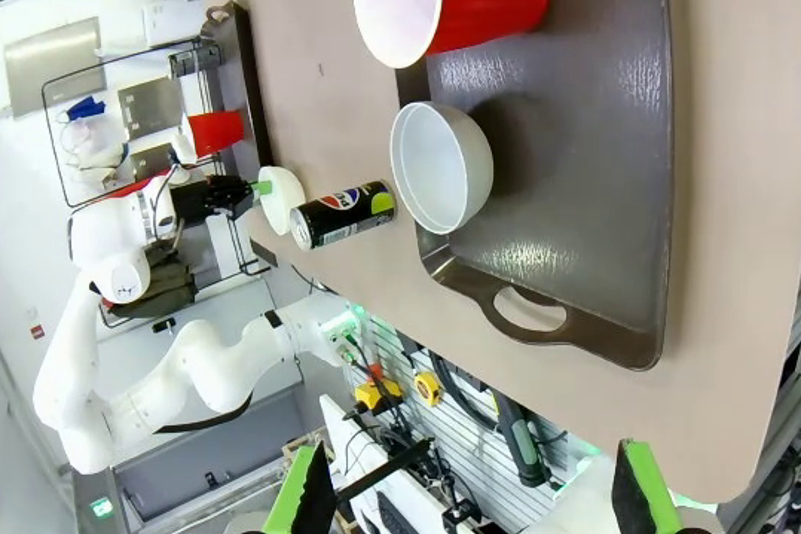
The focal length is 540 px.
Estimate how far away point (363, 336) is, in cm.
120.0
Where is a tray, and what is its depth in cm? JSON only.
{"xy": [568, 97], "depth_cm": 36.2}
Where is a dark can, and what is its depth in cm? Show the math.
Location: (349, 211)
Endpoints: (335, 194), (349, 235)
Apparent size = √((349 - 335)² + (235 - 194)²) = 43 px
True size ≈ 4.9 cm
Depth = focal length · true size / apparent size = 540 · 4.9 / 43 = 61.5 cm
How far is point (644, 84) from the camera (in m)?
0.311
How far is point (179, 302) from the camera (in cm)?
381.1
